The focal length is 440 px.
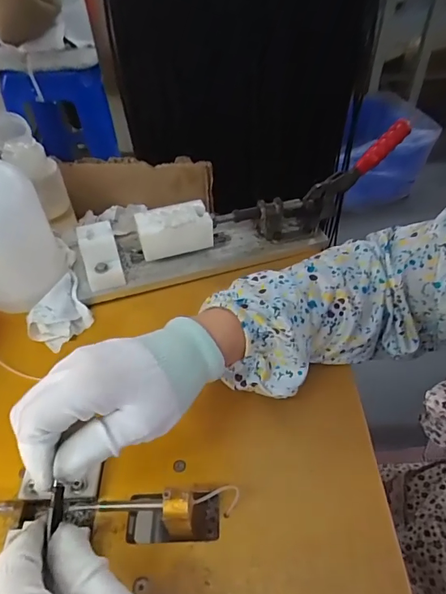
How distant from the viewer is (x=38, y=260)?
1.272ft

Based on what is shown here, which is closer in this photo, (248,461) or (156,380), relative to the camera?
(156,380)

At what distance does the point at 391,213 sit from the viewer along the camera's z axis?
1730 millimetres

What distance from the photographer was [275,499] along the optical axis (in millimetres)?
295

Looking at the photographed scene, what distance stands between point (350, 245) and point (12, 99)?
138.9cm

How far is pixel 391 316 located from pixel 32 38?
55.28 inches

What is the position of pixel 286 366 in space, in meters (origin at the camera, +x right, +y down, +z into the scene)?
(0.047, 0.051, 0.319)

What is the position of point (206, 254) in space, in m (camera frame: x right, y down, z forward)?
(-0.017, -0.043, 0.444)

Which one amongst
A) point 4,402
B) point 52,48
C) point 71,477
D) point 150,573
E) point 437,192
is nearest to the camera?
point 71,477

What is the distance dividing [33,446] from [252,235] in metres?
0.311

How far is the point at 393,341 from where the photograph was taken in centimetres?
37.3

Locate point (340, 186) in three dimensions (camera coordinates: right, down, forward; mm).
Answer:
(124, -116, 459)

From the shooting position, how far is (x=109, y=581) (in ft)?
0.679

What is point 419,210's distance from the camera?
1.768 m

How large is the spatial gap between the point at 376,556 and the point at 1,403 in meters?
0.291

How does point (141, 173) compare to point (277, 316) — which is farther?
point (141, 173)

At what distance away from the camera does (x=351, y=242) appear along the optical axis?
365 millimetres

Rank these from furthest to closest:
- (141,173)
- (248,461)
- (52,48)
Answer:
(52,48)
(141,173)
(248,461)

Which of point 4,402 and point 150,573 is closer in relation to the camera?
point 150,573

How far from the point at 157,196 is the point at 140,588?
39.5cm

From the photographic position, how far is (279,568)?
0.873 feet

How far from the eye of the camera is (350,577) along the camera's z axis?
26.0 centimetres

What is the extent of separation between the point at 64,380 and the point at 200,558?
0.464ft
